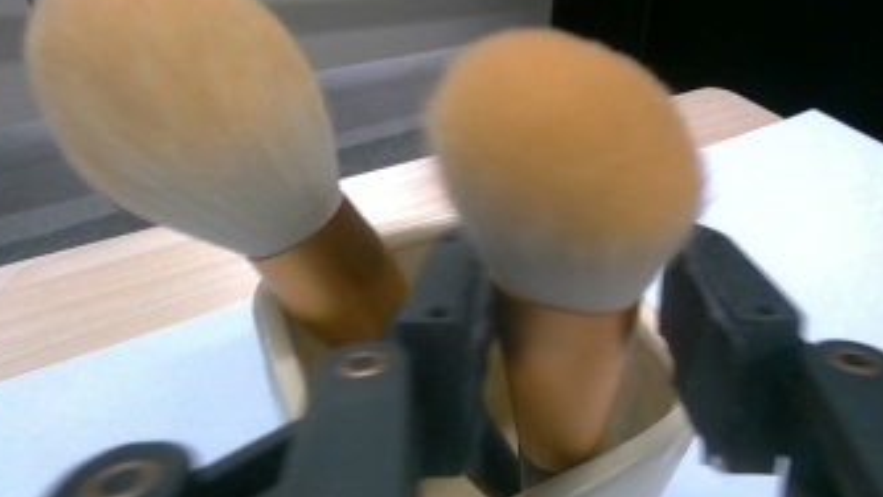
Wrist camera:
- Is the taller brush's width bigger than 2 cm? (yes/no)
- Yes
- What depth would a depth sensor at the camera report for the cup?
- Approximately 10.6 cm.
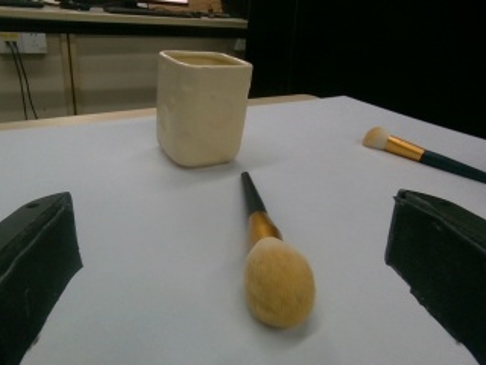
- Is the cup's width bigger than 5.1 cm? (yes/no)
- Yes
- What depth would a depth sensor at the camera report for the cup?
- Approximately 32.1 cm.
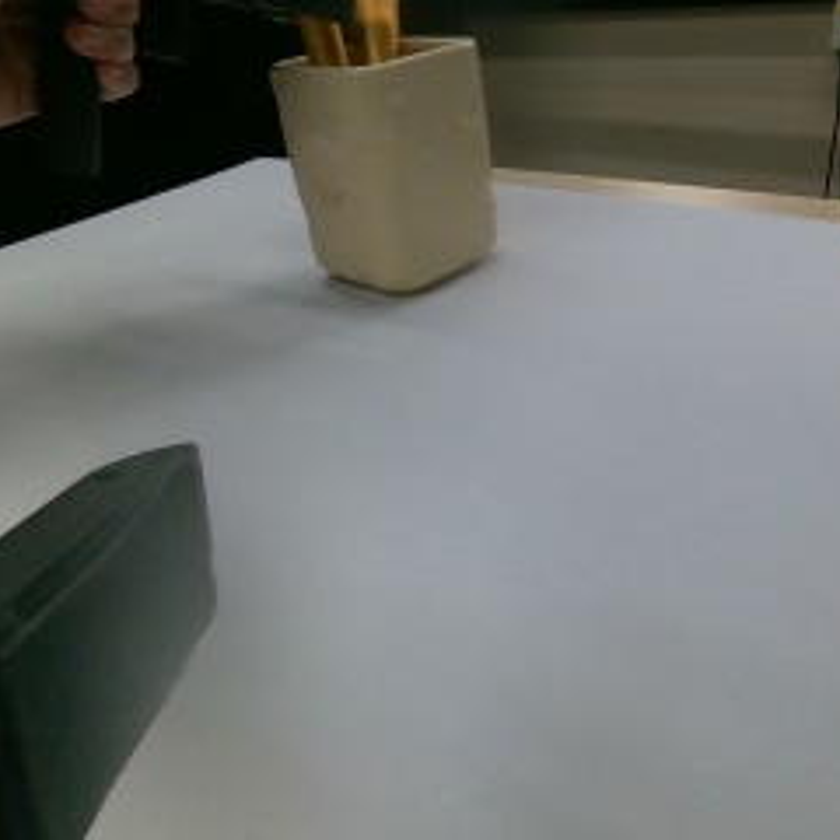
- What depth would a depth sensor at the camera report for the cup?
- Approximately 34.6 cm.
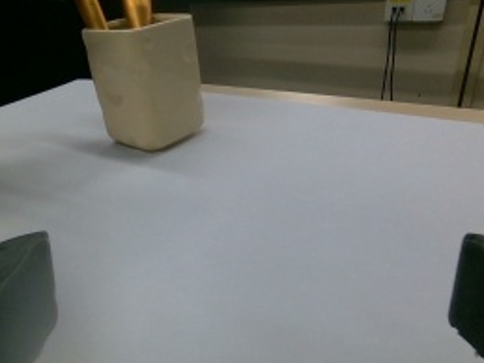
- What depth would a depth sensor at the camera report for the cup?
- Approximately 34.3 cm.
